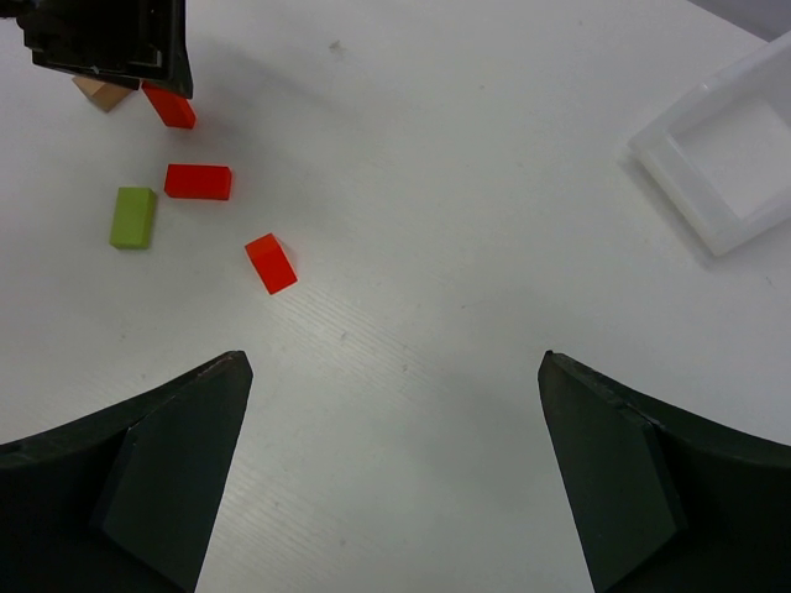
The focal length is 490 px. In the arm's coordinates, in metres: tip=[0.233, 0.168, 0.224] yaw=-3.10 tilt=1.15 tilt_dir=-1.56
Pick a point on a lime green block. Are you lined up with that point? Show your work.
Lime green block: at (136, 204)
Spot straight below the gripper: (379, 408)
Offset right in the image ≈ -0.196 m
Offset up in the image ≈ 0.158 m
Image right, in the arm's axes = (cos(yaw), sin(yaw)) = (cos(-3.10), sin(-3.10)) = (-0.999, -0.042)
Image up, in the arm's axes = (-sin(yaw), cos(yaw)) = (0.042, -0.999)
Move = offset right × image right + offset up × image up = -0.196 × (-0.999, -0.042) + 0.158 × (0.042, -0.999) = (0.202, -0.150) m
Target = tip + move = (0.233, 0.168) + (0.202, -0.150) = (0.435, 0.018) m
Length of the move = √(0.202² + (-0.150)²) = 0.252 m
Lined up (within 0.02 m)? 0.252 ≥ 0.02, so no
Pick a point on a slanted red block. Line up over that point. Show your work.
Slanted red block: at (193, 182)
Spot straight below the gripper: (379, 408)
Offset right in the image ≈ -0.153 m
Offset up in the image ≈ 0.180 m
Image right, in the arm's axes = (cos(yaw), sin(yaw)) = (cos(-3.10), sin(-3.10)) = (-0.999, -0.042)
Image up, in the arm's axes = (-sin(yaw), cos(yaw)) = (0.042, -0.999)
Move = offset right × image right + offset up × image up = -0.153 × (-0.999, -0.042) + 0.180 × (0.042, -0.999) = (0.160, -0.173) m
Target = tip + move = (0.233, 0.168) + (0.160, -0.173) = (0.393, -0.005) m
Length of the move = √(0.160² + (-0.173)²) = 0.236 m
Already lined up (within 0.02 m)? 0.236 ≥ 0.02, so no
